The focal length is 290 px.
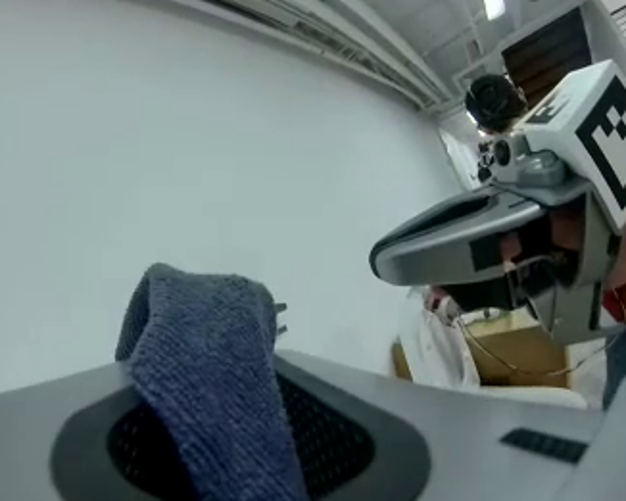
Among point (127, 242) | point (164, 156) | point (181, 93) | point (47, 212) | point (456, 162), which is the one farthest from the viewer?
point (456, 162)

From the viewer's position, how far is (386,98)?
2908 millimetres

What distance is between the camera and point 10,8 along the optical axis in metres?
0.406

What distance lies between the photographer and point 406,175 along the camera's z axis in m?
2.493

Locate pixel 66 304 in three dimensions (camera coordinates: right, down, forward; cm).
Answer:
(-55.7, 14.7, 51.7)

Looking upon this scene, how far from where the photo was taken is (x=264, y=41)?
1476 mm

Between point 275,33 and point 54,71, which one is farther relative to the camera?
point 275,33

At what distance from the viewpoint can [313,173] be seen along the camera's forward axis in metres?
1.432

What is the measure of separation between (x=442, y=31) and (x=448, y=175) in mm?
1856

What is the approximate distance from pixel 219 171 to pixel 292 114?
0.694 m

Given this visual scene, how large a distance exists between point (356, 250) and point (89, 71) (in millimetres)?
1408

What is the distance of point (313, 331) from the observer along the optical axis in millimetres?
1152

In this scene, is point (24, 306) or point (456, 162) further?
point (456, 162)

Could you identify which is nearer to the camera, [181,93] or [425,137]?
[181,93]

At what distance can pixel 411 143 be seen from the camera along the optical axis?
3.000 metres

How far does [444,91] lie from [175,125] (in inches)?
149.65

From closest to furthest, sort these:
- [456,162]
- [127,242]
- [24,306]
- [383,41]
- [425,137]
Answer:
[24,306] < [127,242] < [383,41] < [425,137] < [456,162]

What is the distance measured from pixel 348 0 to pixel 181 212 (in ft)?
5.364

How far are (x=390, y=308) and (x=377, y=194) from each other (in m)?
0.727

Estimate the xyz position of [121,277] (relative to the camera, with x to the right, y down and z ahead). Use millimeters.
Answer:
(-481, 83, 638)

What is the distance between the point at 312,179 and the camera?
1.403 meters

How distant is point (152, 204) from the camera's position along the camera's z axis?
29.43 inches

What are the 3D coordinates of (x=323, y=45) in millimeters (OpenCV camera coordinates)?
(155, -1528, 1903)
